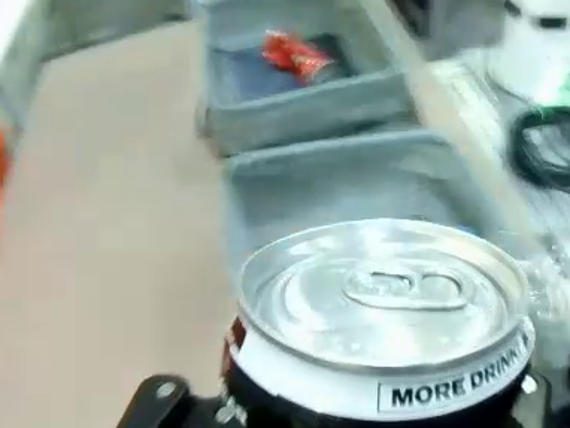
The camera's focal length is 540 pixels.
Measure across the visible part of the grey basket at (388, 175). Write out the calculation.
Real size ≈ 21.8 cm
Opposite edges: (225, 205), (484, 191)
Size in the image = √((484 - 225)² + (205 - 191)²) = 259 px
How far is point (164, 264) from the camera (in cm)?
51.8
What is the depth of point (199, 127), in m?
0.661
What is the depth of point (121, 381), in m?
0.430
